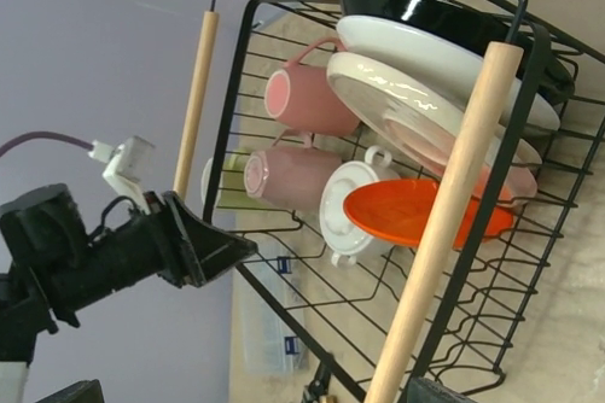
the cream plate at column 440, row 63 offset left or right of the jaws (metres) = 0.129 to the right
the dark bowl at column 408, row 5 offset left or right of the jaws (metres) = 0.108 to the right
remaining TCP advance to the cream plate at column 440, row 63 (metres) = 0.263
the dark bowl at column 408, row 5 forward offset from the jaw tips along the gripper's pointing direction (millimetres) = 290
